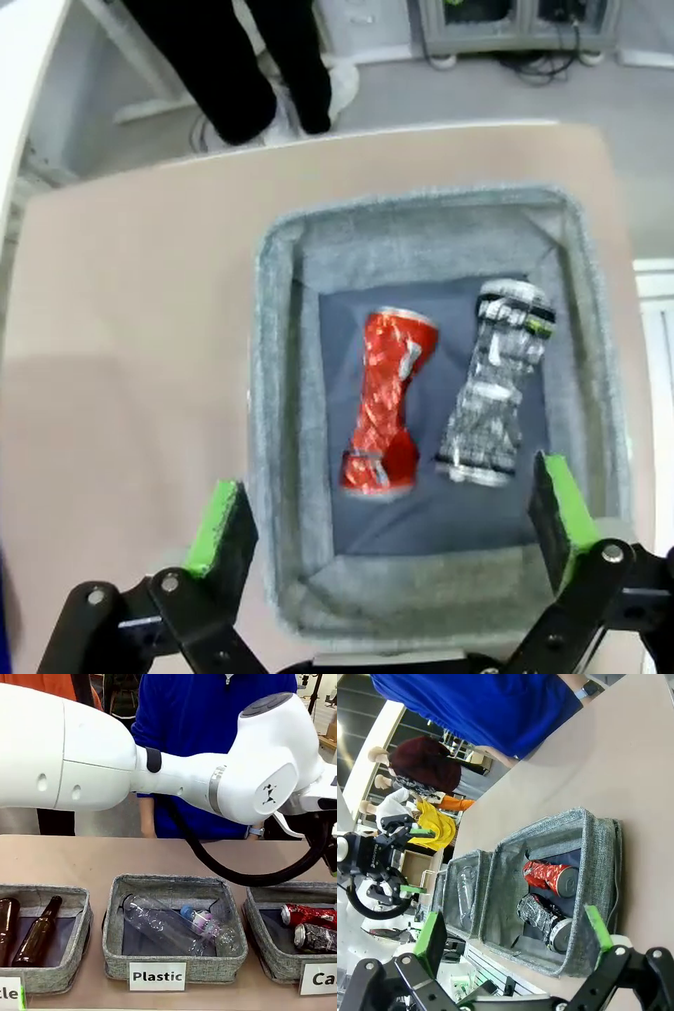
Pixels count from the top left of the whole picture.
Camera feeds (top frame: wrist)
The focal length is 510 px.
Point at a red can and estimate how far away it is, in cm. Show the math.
Pixel: (382, 418)
Edges: (375, 495), (404, 311)
Span in pixels = √((404 - 375)² + (495 - 311)²) = 186 px
Real span ≈ 12.0 cm
Distance = focal length · real span / span in pixels = 510 · 12.0 / 186 = 32.9 cm
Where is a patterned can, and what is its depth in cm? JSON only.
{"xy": [495, 384], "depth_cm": 30.9}
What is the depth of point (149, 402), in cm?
42.2
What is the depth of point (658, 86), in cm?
110.0
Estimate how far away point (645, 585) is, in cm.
8.3
